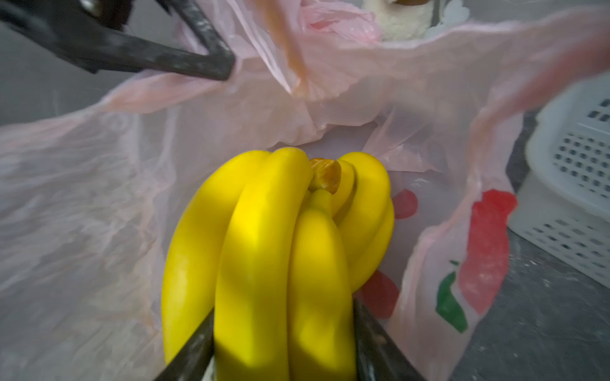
lens-to-pixel (173, 326) distance	8.1 cm.
distance camera to pixel (352, 314)	8.1 cm.
pixel (387, 196) z-depth	17.3 cm.
camera-to-pixel (538, 290) distance	20.0 cm.
distance between pixel (532, 150) and pixel (343, 310)	17.8 cm.
pixel (171, 277) camera range	8.8 cm.
farther from lens, pixel (532, 150) or pixel (343, 310)	Pixel (532, 150).
